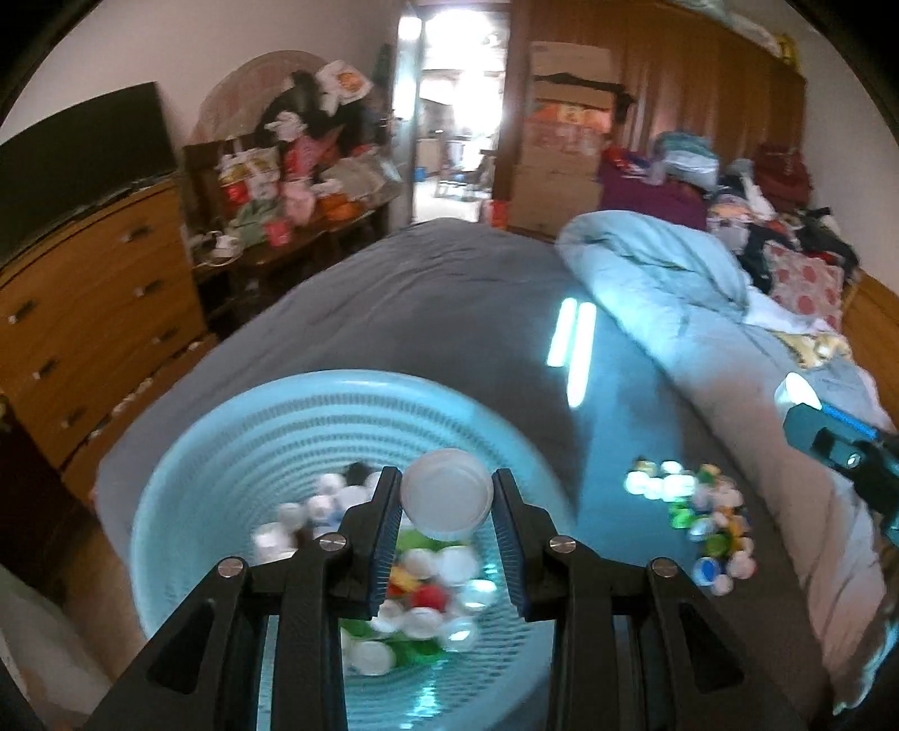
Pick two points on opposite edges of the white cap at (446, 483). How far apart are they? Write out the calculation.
Real size ≈ 3.2 cm
Opposite edges: (446, 448), (446, 540)
Size in pixels = 540 − 448 = 92 px
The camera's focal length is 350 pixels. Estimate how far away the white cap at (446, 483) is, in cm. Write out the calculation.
Distance = focal length × real size ÷ size in pixels = 350 × 3.2 ÷ 92 = 12.2 cm
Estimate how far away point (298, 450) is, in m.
0.344
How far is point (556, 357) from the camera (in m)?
0.612
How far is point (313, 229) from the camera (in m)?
1.361
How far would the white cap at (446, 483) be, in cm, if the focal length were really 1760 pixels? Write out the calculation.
Distance = focal length × real size ÷ size in pixels = 1760 × 3.2 ÷ 92 = 61.2 cm
